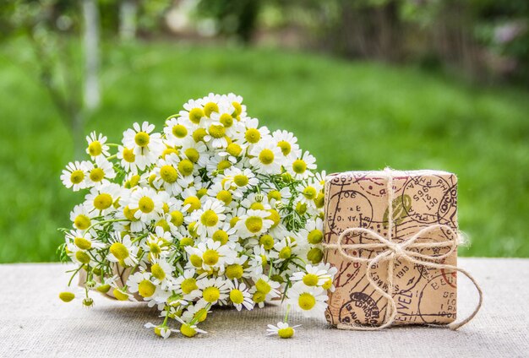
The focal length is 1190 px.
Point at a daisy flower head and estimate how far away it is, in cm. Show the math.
Position in the image: (144, 143)
Edges: (135, 123), (151, 163)
Size in the image = sqrt((151 - 135)^2 + (163 - 123)^2) = 43 px
Physical size: about 2.5 cm
Distance from the camera = focal length * physical size / size in the image = 1190 * 2.5 / 43 = 69.2 cm
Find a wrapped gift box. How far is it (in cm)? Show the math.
Position in the image: (406, 221)
Edges: (386, 170), (393, 322)
Size in the image = sqrt((393 - 386)^2 + (322 - 170)^2) = 152 px
Physical size: about 8.5 cm
Distance from the camera = focal length * physical size / size in the image = 1190 * 8.5 / 152 = 66.5 cm
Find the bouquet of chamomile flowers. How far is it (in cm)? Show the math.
Position in the image: (199, 218)
Edges: (74, 208), (320, 228)
Size in the image = sqrt((320 - 74)^2 + (228 - 208)^2) = 247 px
Physical size: about 14.0 cm
Distance from the camera = focal length * physical size / size in the image = 1190 * 14.0 / 247 = 67.4 cm
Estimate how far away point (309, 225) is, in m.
0.676
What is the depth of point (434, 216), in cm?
66.2
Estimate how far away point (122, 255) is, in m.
0.653
